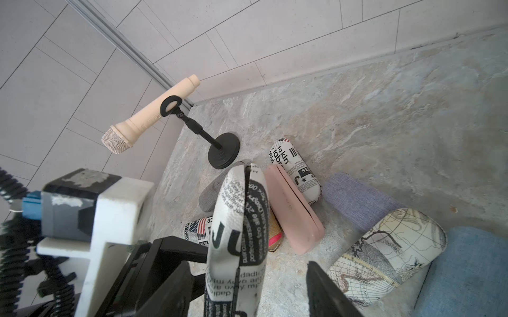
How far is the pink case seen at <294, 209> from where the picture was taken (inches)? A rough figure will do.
12 in.
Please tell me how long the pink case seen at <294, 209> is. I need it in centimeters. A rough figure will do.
16 cm.
